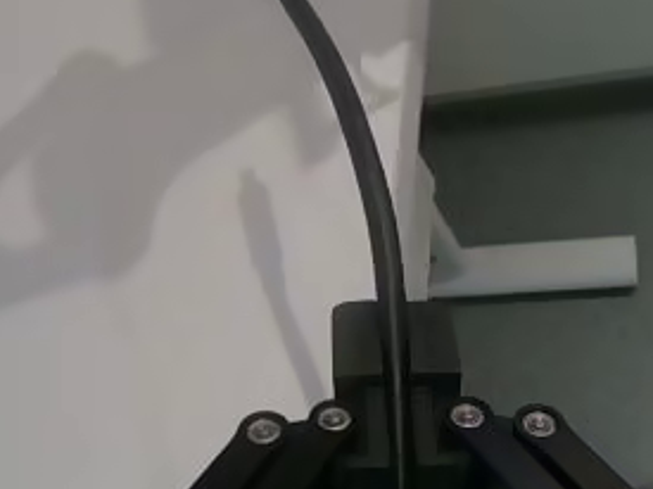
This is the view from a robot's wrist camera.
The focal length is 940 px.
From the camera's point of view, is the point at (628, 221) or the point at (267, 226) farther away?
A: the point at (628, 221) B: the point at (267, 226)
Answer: A
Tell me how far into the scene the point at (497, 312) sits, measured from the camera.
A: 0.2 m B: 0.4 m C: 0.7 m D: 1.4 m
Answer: D
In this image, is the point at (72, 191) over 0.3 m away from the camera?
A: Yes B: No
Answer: A
